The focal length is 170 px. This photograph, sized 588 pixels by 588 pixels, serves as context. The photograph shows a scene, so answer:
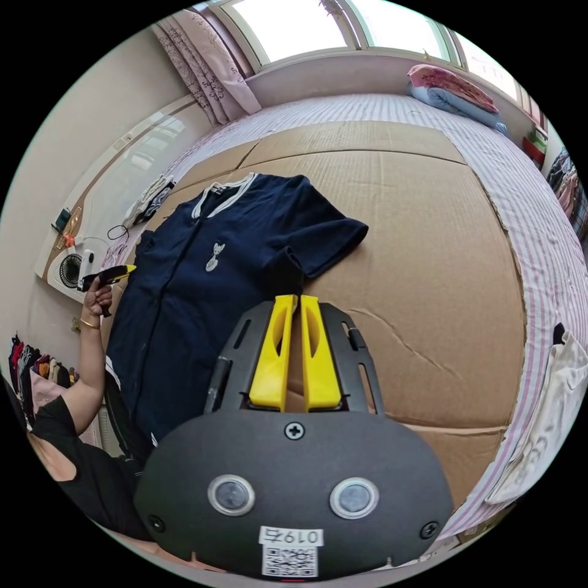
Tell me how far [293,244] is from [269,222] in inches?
3.70

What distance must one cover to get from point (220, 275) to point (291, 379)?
9.07 inches

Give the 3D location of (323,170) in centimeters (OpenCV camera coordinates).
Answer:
(7.0, -32.4, 36.2)

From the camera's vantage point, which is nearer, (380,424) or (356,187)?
(380,424)

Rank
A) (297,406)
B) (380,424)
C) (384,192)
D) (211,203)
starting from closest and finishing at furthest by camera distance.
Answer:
(380,424) → (297,406) → (384,192) → (211,203)

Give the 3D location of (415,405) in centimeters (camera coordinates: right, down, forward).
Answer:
(14.2, 12.4, 15.2)

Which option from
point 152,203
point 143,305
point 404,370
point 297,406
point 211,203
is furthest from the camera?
point 152,203

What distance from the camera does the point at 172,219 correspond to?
0.54 metres

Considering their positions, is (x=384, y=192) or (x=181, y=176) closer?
(x=384, y=192)

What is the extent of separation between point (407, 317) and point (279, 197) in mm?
339

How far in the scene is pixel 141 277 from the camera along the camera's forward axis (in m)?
0.45

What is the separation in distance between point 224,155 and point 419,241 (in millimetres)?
992

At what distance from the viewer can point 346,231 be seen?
0.795 feet

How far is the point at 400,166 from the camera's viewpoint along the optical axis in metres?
0.29

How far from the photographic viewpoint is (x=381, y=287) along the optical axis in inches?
8.59

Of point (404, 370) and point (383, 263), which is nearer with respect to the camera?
point (404, 370)

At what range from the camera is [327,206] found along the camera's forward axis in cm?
27.8

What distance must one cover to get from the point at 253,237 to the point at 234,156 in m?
0.64

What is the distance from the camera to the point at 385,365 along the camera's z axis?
0.18 m

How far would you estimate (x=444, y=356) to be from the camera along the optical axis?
15.8cm

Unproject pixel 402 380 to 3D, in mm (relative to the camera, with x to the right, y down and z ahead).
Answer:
(128, 96, 169)

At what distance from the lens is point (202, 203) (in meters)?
0.48

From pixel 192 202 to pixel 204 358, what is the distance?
605 mm
